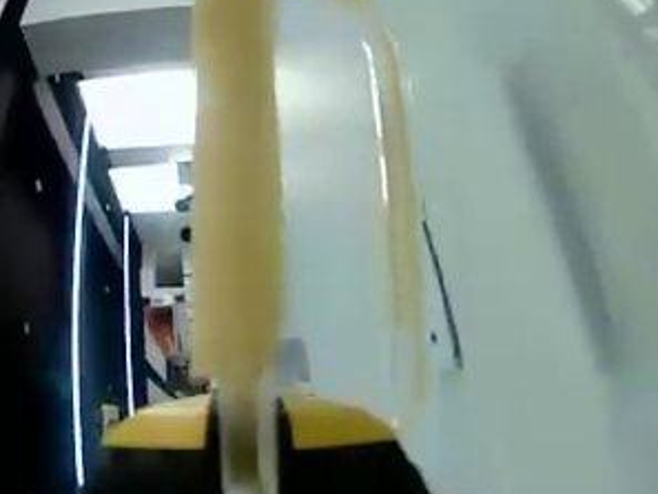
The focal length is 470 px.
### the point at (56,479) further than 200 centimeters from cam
Yes.

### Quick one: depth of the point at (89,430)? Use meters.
About 4.979 meters.

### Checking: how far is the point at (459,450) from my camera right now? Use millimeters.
About 362 millimeters.

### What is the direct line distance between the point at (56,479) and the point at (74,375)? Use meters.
About 1.356 meters.

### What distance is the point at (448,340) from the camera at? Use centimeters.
About 37.4 centimeters.

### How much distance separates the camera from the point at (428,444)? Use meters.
About 0.421 meters.

